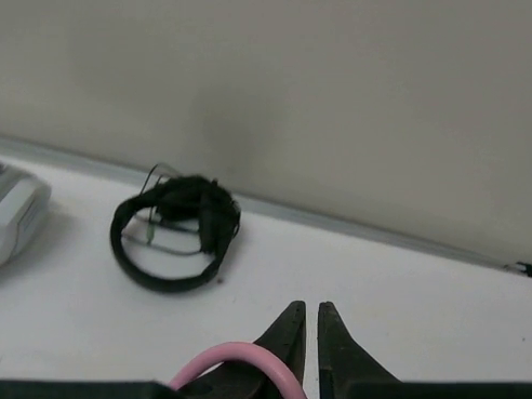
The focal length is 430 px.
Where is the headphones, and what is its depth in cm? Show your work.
Position in the image: (182, 199)
Opposite edges: (120, 265), (237, 205)
Span in pixels = √((237 − 120)² + (265 − 205)²) = 131 px
Actual span ≈ 17.4 cm
Distance = focal length × actual span / span in pixels = 430 × 17.4 / 131 = 57.1 cm
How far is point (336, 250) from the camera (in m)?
0.68
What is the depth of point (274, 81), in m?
0.56
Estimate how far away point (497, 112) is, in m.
0.55
